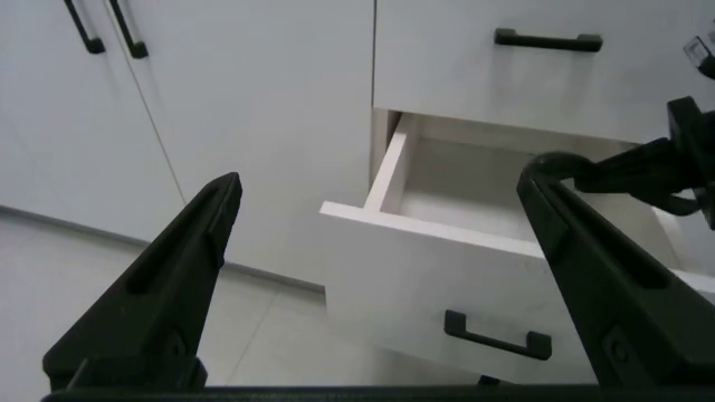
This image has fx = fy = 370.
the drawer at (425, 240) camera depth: 0.33m
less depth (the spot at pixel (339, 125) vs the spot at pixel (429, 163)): the spot at pixel (339, 125)
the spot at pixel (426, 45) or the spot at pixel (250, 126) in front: the spot at pixel (426, 45)
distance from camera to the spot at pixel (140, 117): 0.62m
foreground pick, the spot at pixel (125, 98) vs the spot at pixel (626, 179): the spot at pixel (626, 179)
